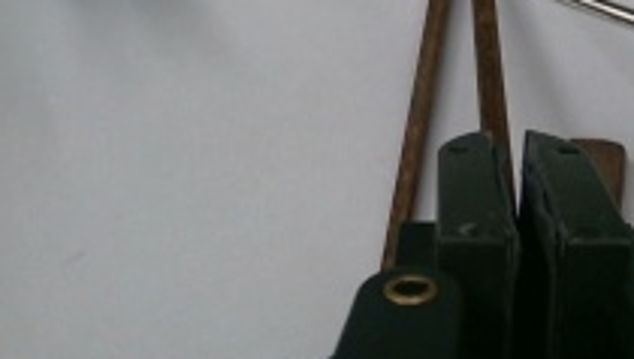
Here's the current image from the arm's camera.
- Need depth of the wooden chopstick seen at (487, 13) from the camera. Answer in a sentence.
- It's roughly 19.5 cm from the lens.
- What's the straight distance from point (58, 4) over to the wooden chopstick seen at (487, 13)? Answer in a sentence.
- My estimate is 16.1 cm.
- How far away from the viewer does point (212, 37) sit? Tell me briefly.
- Estimated at 23.1 cm.
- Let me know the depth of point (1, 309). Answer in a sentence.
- The depth is 19.9 cm.
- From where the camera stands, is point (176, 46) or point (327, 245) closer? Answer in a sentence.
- Point (327, 245) is closer.
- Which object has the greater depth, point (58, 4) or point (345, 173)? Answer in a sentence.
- Point (58, 4) is further away.
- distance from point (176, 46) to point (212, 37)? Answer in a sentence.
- My estimate is 1.3 cm.
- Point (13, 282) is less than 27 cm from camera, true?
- Yes
